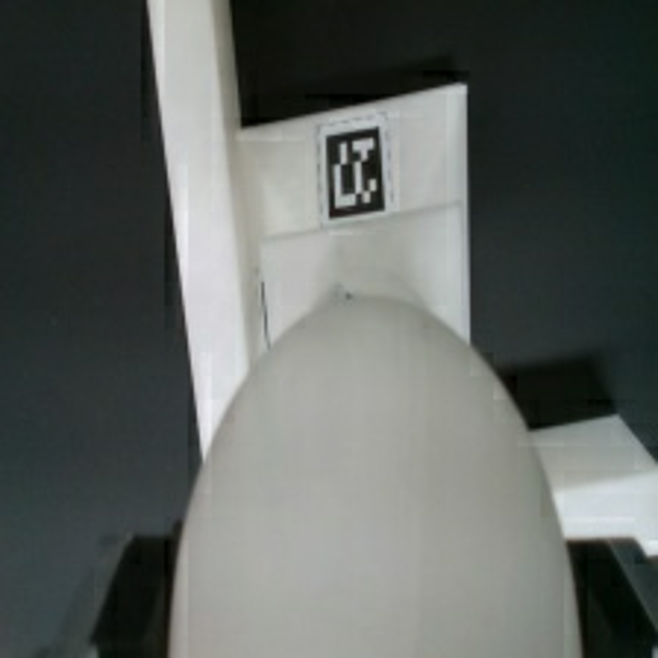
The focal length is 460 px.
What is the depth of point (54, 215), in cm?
19.0
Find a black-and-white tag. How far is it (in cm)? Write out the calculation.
Location: (353, 157)
Endpoints: (321, 171), (388, 166)
Apparent size = √((388 − 321)² + (171 − 166)²) = 67 px
Actual size ≈ 2.5 cm
Distance from the camera = focal length × actual size ÷ apparent size = 460 × 2.5 ÷ 67 = 17.2 cm
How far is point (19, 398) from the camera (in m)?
0.203
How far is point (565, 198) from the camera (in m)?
0.187
